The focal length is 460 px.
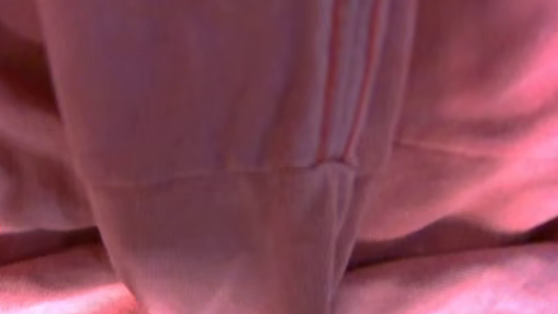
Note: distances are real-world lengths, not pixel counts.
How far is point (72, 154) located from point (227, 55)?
3.4cm

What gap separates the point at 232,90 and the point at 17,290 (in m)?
0.060

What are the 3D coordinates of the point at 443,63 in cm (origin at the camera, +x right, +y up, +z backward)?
(3.4, 1.9, -10.3)

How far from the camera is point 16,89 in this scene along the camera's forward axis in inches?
3.05

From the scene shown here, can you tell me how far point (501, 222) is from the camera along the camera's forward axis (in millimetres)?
125

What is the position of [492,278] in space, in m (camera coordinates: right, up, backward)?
(0.053, -0.031, -0.117)

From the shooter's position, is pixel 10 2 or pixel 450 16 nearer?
pixel 10 2

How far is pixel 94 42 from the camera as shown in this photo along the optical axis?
7.3 cm

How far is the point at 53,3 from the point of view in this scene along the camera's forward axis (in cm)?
7.1

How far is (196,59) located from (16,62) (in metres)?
0.032

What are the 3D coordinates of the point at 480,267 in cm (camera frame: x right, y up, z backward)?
(4.9, -2.8, -11.7)

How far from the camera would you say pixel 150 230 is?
82 millimetres

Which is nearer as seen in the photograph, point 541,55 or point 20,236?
point 20,236

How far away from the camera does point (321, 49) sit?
0.272 feet

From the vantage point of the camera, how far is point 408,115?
105mm

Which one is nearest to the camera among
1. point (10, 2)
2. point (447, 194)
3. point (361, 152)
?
point (10, 2)

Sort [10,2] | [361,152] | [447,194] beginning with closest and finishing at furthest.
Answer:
[10,2] < [361,152] < [447,194]

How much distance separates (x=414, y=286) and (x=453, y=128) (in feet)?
0.126

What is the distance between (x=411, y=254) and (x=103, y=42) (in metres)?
0.089

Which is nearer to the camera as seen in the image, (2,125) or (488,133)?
(2,125)

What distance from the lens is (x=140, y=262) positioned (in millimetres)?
83

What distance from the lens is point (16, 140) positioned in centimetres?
8.1

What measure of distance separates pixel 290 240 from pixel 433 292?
0.152 feet
